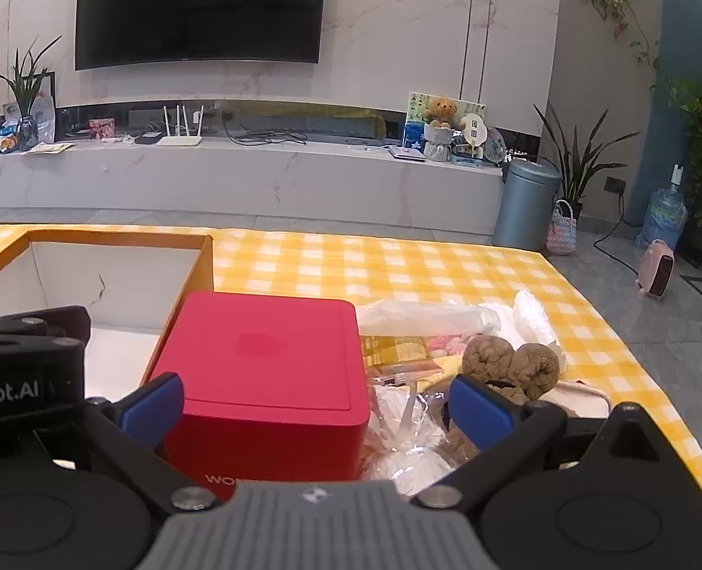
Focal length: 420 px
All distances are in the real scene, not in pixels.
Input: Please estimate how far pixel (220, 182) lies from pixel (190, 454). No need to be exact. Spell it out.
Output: Five feet
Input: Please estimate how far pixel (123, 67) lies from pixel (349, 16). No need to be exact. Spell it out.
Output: Four feet
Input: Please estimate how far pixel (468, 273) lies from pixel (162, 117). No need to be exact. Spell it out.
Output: Six feet
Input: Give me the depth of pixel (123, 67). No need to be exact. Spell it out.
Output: Five feet
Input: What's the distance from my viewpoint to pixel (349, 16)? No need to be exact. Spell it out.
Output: Five feet
